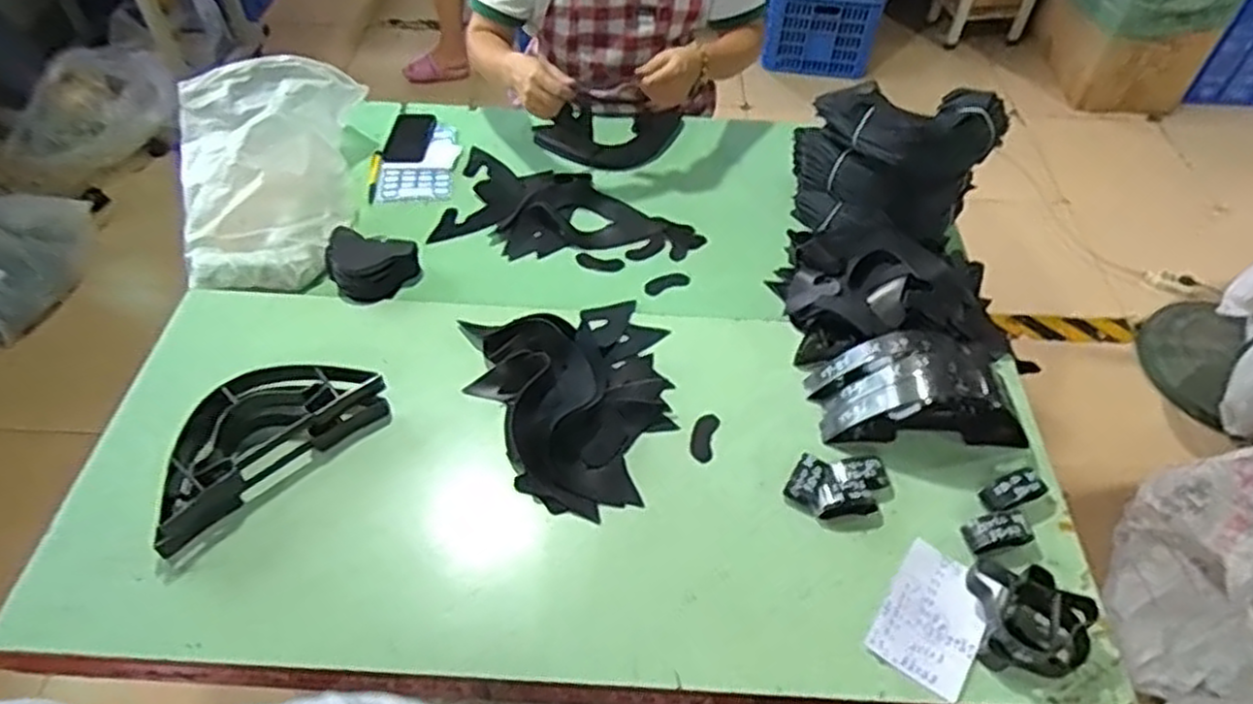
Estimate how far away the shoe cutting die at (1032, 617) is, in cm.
81.7
